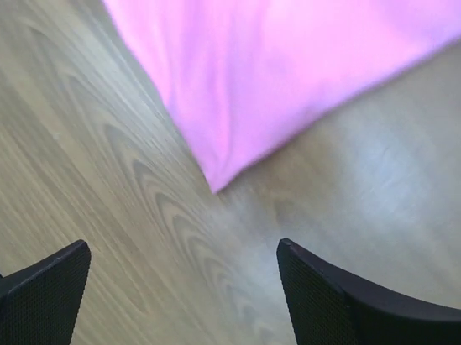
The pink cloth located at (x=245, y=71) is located 11.3 cm from the end effector's fingertips.
